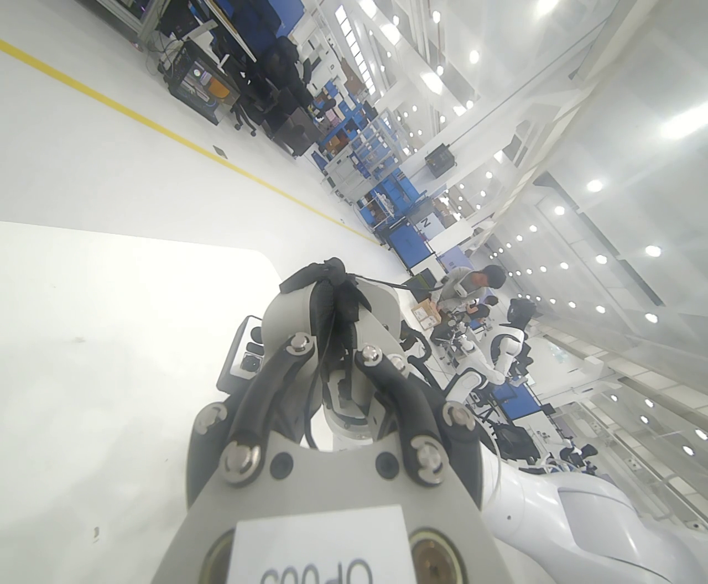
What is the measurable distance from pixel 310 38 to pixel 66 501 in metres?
4.856

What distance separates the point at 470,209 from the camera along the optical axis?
692.6 centimetres

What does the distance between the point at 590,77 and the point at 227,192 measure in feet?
19.385

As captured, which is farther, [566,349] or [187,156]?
[566,349]

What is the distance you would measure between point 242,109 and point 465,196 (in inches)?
237.54

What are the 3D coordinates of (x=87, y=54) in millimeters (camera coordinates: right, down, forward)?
(-1670, -1553, 1623)

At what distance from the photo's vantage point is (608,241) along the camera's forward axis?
4.907 metres

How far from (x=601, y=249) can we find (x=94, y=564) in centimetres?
745.9

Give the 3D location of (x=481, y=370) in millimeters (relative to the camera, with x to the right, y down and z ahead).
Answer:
(1175, 667, 2057)

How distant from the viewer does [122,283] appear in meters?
0.385

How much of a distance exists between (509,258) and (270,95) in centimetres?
698.8

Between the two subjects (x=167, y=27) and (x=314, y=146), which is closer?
(x=167, y=27)

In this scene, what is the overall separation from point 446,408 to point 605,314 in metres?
8.071

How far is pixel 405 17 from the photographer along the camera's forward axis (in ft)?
16.297

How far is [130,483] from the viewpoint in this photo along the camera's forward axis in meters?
0.278

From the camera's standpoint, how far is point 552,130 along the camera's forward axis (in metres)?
4.675

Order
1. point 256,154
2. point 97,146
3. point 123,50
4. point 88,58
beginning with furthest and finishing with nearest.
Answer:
point 256,154, point 123,50, point 88,58, point 97,146

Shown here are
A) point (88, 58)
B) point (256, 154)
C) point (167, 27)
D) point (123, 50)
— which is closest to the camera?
point (88, 58)

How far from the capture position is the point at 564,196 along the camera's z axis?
5.460m

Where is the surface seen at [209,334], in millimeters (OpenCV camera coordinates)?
(-244, 82, 460)

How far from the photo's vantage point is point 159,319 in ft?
1.316

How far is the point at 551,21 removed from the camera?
386.2cm

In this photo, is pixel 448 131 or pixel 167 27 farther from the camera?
pixel 448 131
